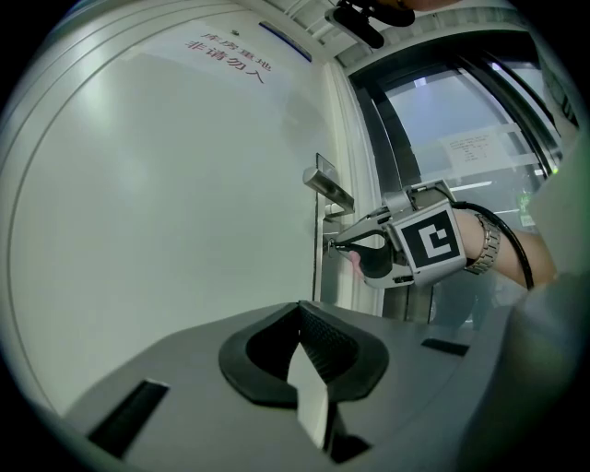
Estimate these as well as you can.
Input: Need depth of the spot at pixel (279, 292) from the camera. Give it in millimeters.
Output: Maybe 186 mm.
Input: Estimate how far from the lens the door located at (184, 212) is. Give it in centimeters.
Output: Depth: 11.7 cm.
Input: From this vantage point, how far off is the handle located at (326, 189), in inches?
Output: Close to 6.8 in.
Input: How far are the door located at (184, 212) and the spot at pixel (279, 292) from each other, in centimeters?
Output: My estimate is 15.3 cm.
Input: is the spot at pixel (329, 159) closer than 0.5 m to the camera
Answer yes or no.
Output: yes
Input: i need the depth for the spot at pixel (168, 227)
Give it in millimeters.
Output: The spot at pixel (168, 227) sits about 105 mm away.
